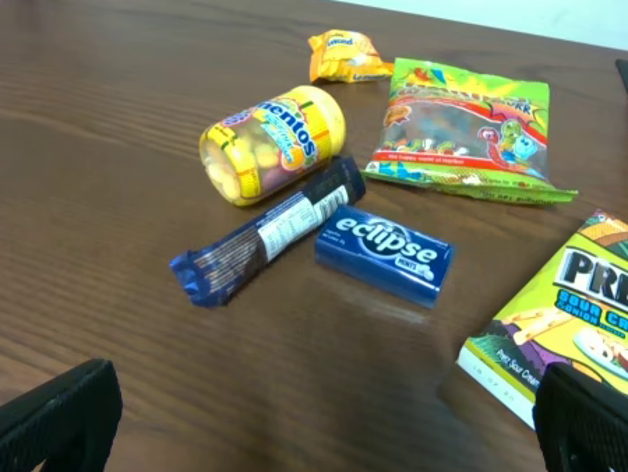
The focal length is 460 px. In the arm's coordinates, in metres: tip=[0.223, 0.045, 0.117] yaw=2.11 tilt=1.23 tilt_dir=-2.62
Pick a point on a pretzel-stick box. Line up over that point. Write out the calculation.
Pretzel-stick box: pixel (607, 314)
Going straight down, the gripper lands: below the picture
Error right in the picture ~ 0.152 m
Error up in the picture ~ 0.085 m
Picture right, in the arm's axes = (cos(yaw), sin(yaw)) = (cos(2.11), sin(2.11)) = (-0.513, 0.858)
Picture up, in the arm's axes = (-sin(yaw), cos(yaw)) = (-0.858, -0.513)
Move = error right * picture right + error up * picture up = 0.152 * (-0.513, 0.858) + 0.085 * (-0.858, -0.513) = (-0.151, 0.087) m
Target = tip + move = (0.223, 0.045) + (-0.151, 0.087) = (0.072, 0.132) m
Distance to move = sqrt((-0.151)**2 + 0.087**2) = 0.174 m
Lined up before the move (within 0.02 m)? 0.174 >= 0.02, so no
